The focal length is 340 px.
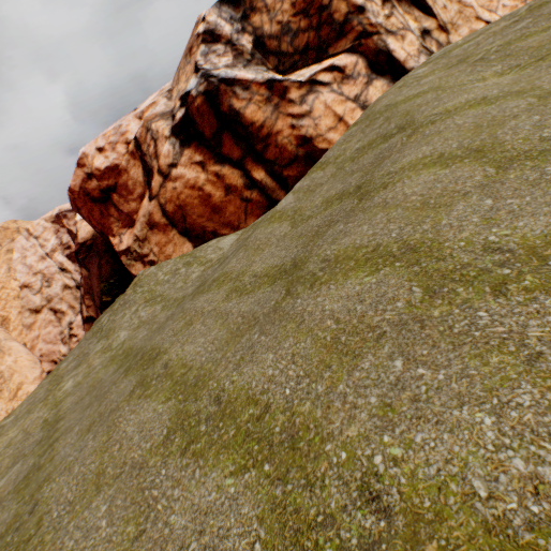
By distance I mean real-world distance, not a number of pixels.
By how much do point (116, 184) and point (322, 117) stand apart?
16.2m

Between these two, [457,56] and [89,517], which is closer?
[89,517]

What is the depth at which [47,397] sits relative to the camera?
16727mm

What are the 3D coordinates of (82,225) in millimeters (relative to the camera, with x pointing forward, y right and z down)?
(33996, -19460, -5120)

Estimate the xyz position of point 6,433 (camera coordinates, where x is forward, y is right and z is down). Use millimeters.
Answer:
(15693, -11961, 6964)

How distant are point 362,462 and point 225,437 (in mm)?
1980

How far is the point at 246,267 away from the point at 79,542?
721 cm

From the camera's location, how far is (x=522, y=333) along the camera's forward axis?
3.04m

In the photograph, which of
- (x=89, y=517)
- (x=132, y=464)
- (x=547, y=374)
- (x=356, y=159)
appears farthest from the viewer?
(x=356, y=159)

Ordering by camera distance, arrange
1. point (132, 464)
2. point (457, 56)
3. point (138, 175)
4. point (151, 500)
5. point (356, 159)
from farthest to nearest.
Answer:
point (138, 175), point (457, 56), point (356, 159), point (132, 464), point (151, 500)

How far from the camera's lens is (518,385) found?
8.70ft

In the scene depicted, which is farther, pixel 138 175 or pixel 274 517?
pixel 138 175

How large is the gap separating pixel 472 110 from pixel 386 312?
23.2 ft

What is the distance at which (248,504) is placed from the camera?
3308mm

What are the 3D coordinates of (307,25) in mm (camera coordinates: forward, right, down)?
(18861, 1823, -14518)

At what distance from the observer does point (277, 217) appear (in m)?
12.4

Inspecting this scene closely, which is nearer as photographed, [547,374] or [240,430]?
[547,374]

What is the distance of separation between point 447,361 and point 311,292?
2968mm

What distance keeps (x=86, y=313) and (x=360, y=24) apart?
34718mm

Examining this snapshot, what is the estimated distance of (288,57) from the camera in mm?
19898

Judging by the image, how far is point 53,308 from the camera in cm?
5234

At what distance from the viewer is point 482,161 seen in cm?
614

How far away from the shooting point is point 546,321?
9.91 feet
